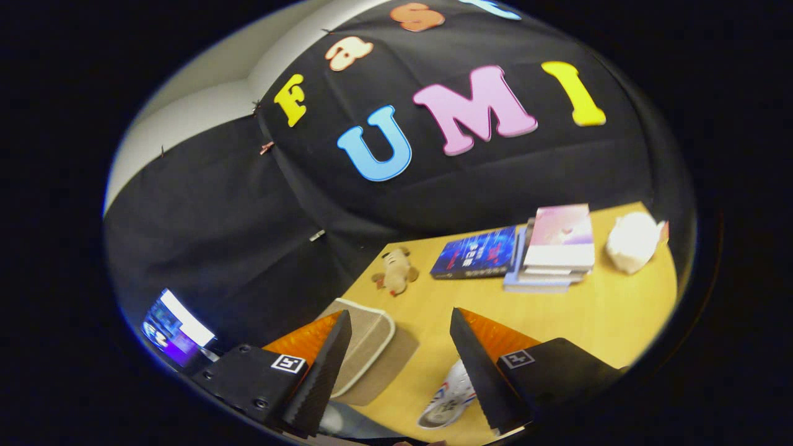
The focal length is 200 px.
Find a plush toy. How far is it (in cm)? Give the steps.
Position in the image: (400, 273)
Edges: (374, 281), (411, 265)
Apparent span = √((411 − 374)² + (281 − 265)²) = 40 px
Physical span ≈ 14.7 cm
Distance = focal length × physical span ÷ apparent span = 200 × 14.7 ÷ 40 = 73.5 cm
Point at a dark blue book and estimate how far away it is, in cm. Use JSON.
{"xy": [474, 256], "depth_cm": 57.9}
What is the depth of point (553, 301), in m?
0.34
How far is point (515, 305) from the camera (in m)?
0.40
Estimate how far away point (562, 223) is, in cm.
43.3
